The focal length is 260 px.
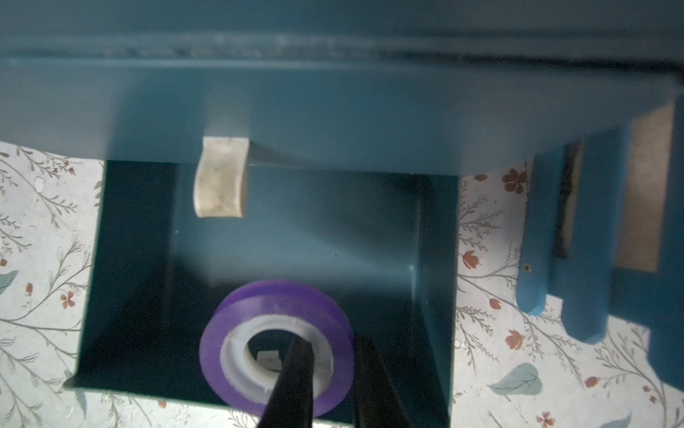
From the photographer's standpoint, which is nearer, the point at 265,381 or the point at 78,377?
the point at 265,381

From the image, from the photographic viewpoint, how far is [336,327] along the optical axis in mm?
90

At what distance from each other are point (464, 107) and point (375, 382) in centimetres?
6.2

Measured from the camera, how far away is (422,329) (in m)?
0.168

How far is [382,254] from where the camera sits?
0.187m

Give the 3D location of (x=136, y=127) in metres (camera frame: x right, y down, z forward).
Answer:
(-0.060, -0.024, 0.074)

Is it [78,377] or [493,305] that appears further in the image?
[493,305]

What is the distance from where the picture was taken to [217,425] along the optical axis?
0.188 meters

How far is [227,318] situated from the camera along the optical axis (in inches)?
3.67

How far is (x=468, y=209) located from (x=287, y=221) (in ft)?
0.426

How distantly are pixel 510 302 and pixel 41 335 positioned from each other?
0.346m

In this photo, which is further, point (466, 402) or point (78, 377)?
point (466, 402)

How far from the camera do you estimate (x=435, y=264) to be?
6.01 inches

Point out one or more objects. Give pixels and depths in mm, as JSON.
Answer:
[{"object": "purple tape roll", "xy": [244, 318], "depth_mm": 93}, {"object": "open bottom drawer", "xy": [434, 279], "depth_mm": 151}]

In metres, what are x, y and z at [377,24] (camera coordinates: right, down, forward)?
(0.005, -0.026, 0.037)

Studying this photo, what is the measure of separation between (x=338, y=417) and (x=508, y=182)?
0.174 meters

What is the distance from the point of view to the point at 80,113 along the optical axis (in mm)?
66

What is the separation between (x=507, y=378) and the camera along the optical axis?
18.4 centimetres
